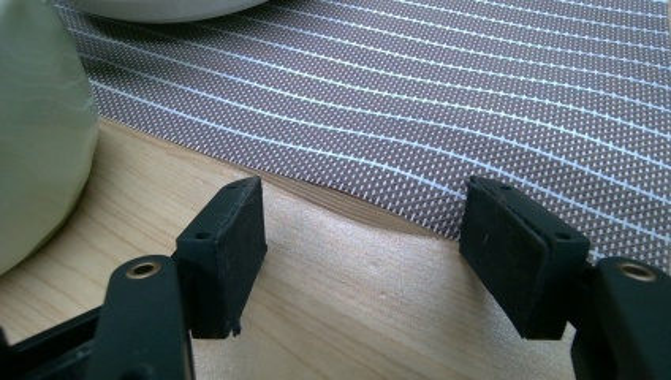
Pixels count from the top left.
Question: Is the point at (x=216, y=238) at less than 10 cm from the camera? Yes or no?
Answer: Yes

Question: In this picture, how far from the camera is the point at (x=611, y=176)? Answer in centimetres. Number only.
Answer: 11.4

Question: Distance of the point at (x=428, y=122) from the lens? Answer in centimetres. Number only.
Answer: 13.0

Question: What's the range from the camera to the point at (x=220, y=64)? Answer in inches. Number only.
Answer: 6.0

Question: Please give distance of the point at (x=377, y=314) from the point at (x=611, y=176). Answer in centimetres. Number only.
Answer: 9.2

